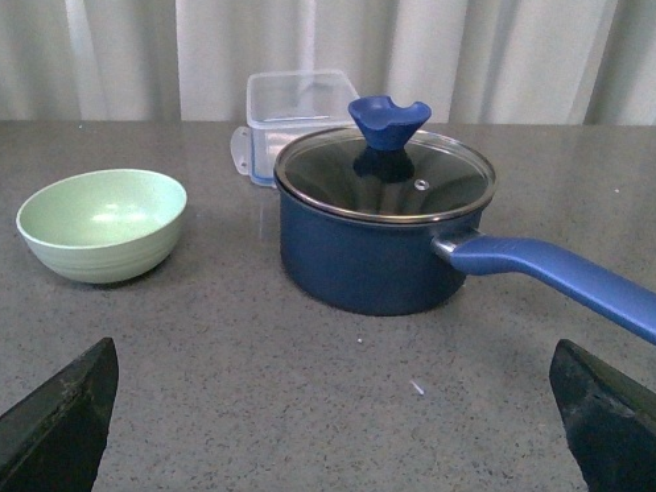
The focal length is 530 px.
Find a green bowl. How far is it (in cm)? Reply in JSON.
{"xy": [100, 227], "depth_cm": 48.6}
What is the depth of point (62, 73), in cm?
75.4
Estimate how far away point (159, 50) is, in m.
0.747
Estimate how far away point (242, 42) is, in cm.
72.4
